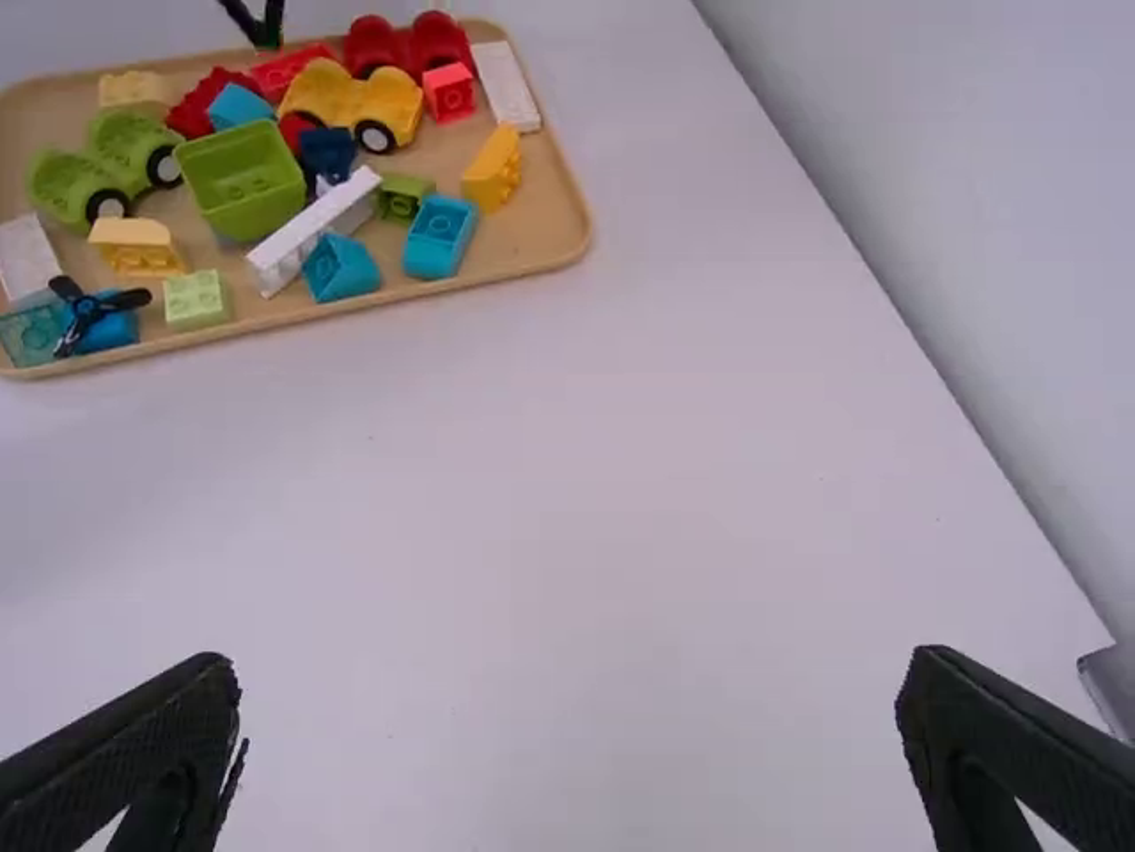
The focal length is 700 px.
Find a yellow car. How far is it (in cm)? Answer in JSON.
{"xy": [380, 107], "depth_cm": 48.8}
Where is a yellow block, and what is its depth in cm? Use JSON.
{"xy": [490, 181], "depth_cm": 45.4}
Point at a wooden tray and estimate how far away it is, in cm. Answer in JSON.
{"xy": [541, 231], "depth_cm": 47.2}
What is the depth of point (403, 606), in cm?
35.3
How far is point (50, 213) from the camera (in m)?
0.432
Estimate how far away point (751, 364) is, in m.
0.434
